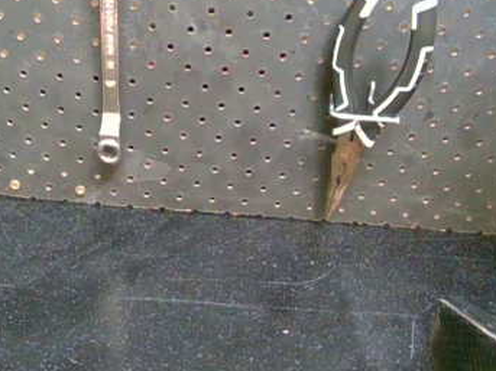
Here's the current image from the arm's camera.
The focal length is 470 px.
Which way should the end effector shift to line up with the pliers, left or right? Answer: Right
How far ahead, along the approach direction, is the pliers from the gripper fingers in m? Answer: 0.221 m
